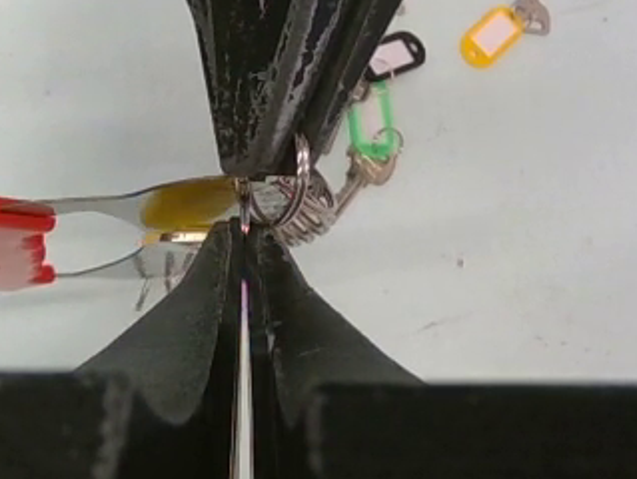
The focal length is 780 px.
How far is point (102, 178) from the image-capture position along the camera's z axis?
332 mm

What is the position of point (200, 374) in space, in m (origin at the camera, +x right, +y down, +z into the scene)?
(-0.012, 0.013, 0.079)

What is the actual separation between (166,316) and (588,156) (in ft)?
1.318

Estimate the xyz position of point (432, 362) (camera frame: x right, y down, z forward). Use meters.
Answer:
(0.054, 0.058, 0.389)

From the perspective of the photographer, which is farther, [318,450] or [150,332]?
[150,332]

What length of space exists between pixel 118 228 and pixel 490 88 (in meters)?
0.222

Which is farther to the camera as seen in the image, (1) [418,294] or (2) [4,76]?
(1) [418,294]

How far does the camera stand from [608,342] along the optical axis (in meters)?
0.438

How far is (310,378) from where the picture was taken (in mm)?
79

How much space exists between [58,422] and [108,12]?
342 millimetres

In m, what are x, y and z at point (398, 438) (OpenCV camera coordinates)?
(0.003, 0.008, 0.034)

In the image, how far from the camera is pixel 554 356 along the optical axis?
421 millimetres

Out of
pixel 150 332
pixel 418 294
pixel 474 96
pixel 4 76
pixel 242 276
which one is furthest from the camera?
pixel 474 96

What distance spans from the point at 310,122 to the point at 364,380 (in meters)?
0.068

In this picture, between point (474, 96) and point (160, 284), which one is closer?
point (160, 284)

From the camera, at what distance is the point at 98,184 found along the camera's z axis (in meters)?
0.331

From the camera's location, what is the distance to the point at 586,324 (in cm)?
43.4

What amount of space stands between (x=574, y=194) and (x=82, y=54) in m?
0.276

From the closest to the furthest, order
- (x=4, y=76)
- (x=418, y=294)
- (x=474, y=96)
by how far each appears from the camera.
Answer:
1. (x=4, y=76)
2. (x=418, y=294)
3. (x=474, y=96)

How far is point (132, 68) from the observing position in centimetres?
34.6

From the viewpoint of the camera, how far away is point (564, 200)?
0.442 metres

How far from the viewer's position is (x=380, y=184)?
39.3 centimetres

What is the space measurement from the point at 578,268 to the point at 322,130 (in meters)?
0.332
